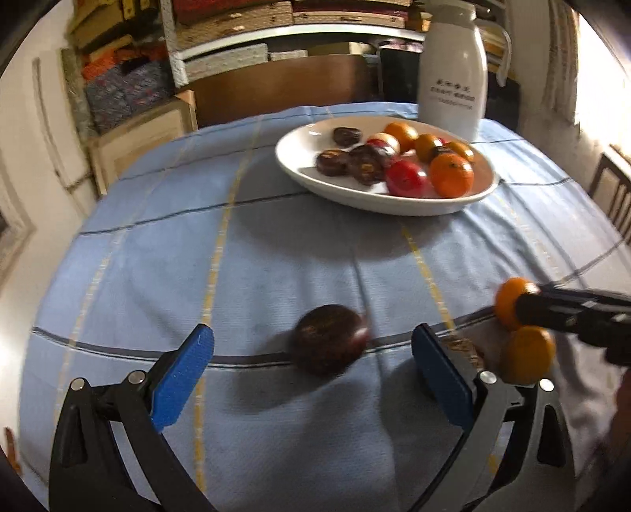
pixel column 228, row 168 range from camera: 315 millimetres.
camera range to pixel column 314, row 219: 215 millimetres.
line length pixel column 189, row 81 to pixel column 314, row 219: 1167 millimetres.
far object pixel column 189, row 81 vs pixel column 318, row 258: Pixel column 189, row 81.
